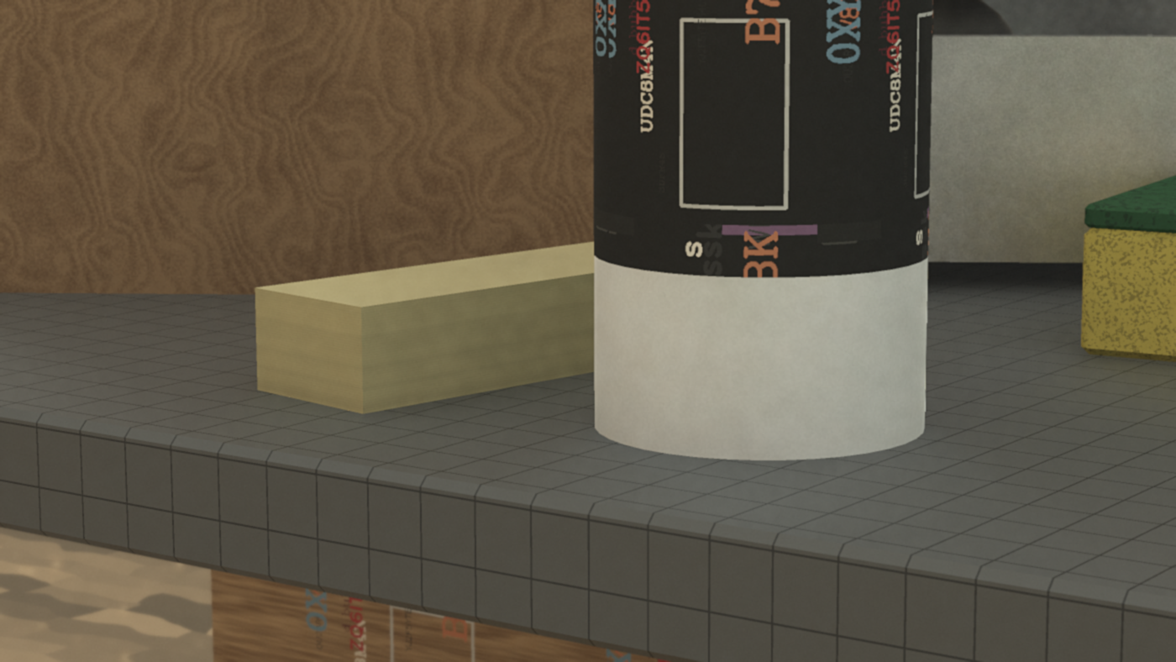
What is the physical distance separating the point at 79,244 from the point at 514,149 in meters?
0.135

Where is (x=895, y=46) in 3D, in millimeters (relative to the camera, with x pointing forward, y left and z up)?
(575, -66, 61)

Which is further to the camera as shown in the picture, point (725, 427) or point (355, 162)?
point (355, 162)

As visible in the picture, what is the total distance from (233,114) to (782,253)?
27.4 centimetres

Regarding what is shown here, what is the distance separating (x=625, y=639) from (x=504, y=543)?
0.034 metres

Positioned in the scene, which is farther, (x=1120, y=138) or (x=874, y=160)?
(x=1120, y=138)

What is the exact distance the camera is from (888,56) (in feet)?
1.883

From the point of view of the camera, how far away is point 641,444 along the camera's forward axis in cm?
59.1

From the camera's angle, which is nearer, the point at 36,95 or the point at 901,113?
the point at 901,113

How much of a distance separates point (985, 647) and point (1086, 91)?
1.114 ft

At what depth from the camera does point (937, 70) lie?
2.616 feet

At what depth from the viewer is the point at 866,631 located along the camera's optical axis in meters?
0.505

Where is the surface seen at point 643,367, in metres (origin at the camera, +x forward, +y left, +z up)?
(0.587, -0.012, -0.008)

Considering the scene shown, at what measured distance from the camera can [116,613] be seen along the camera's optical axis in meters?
3.747

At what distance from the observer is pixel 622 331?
59.1 centimetres

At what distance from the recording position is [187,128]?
799 millimetres

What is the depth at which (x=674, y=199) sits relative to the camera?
57.5cm
